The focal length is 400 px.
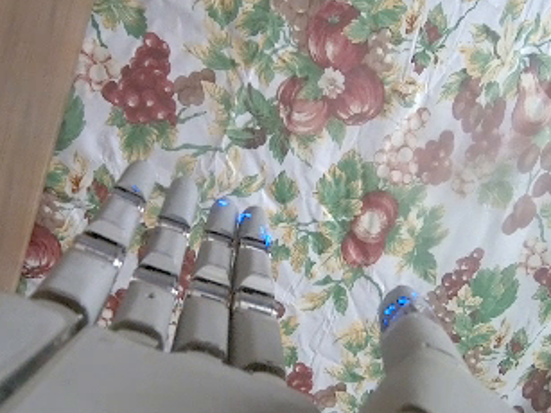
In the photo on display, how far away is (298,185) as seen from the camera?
19.74 inches

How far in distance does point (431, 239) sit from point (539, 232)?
0.505 feet

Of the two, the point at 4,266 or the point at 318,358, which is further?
the point at 318,358

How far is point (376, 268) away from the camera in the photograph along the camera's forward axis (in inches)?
20.95

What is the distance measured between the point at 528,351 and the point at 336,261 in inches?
12.91

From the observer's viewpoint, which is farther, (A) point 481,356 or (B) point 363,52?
(A) point 481,356

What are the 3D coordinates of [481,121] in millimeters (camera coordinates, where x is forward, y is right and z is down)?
(523, 254, -94)

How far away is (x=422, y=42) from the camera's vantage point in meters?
0.50

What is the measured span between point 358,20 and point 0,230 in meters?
0.43

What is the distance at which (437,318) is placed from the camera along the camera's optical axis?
55.7cm

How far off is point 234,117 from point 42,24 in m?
0.20

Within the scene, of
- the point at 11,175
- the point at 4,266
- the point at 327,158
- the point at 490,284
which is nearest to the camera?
the point at 11,175

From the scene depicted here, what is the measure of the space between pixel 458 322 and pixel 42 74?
56.9 centimetres

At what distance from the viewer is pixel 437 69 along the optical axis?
0.51 m

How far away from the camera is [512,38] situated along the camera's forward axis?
1.685ft

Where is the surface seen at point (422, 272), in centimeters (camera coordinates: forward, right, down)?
(54.4, 19.7, 8.4)

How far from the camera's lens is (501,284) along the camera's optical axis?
56.4 centimetres

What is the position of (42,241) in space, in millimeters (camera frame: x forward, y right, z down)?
(460, -275, 39)

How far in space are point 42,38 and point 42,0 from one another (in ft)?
0.09

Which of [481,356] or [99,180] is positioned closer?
[99,180]

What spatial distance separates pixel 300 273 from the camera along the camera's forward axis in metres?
0.52

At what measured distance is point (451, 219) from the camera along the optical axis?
1.765 feet

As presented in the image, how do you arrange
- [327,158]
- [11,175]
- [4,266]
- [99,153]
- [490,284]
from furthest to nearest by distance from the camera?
[490,284] > [327,158] > [99,153] > [4,266] > [11,175]
